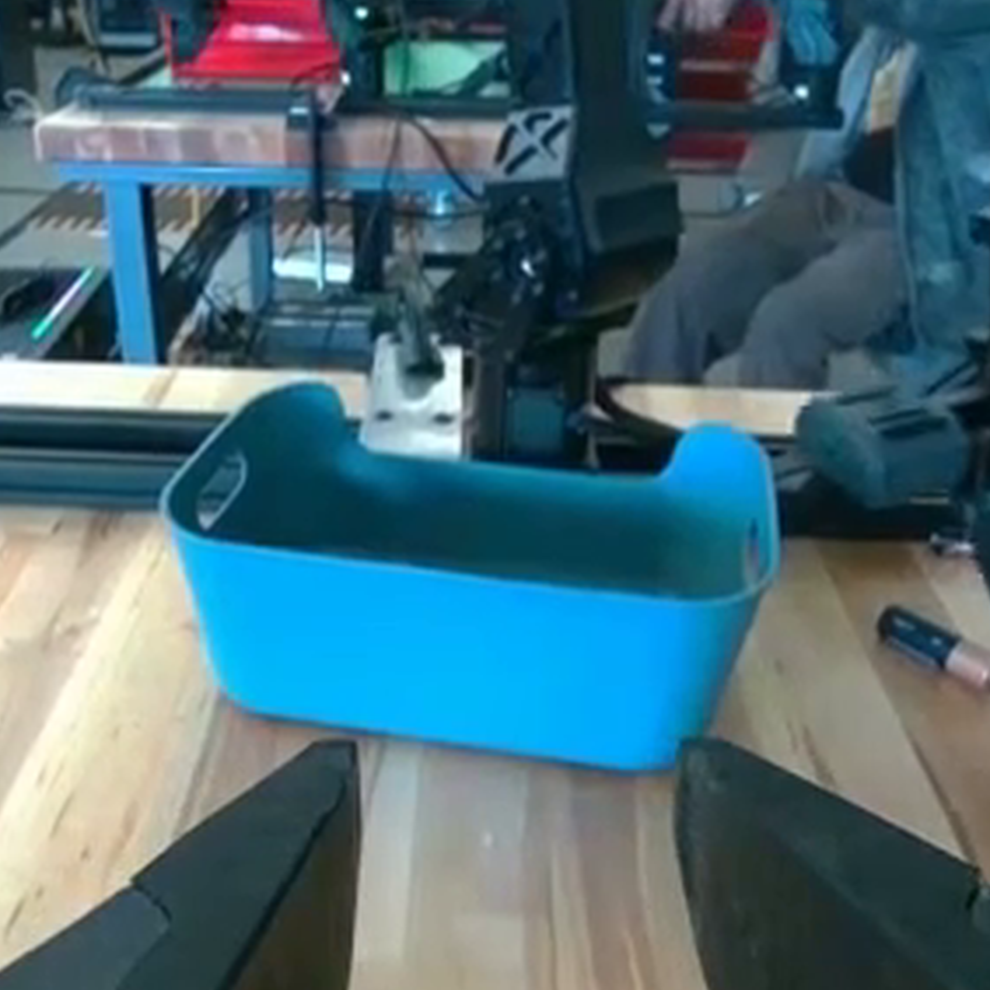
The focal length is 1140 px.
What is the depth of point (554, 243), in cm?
46.4
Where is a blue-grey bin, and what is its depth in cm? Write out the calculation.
Location: (477, 606)
Opposite edges: (171, 543), (755, 608)
Size in pixels = √((755 − 171)² + (608 − 543)²) = 588 px
True size ≈ 18.2 cm
Distance from the camera = focal length × true size / size in pixels = 1140 × 18.2 / 588 = 35.3 cm
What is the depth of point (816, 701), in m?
0.427
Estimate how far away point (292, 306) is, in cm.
277.8
